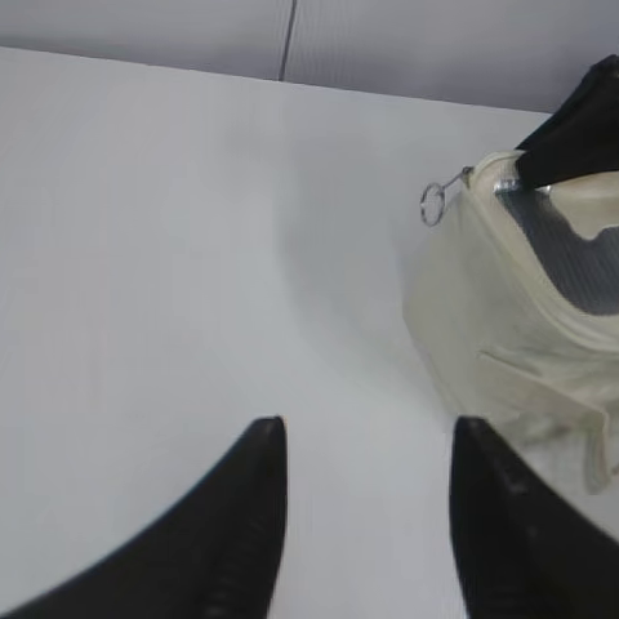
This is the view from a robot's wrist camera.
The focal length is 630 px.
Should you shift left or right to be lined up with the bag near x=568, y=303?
Right.
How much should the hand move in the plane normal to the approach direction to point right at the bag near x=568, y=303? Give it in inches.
Right 4.0 inches, then down 1.8 inches.
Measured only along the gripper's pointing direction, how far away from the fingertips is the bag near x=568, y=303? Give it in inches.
7.7 inches.
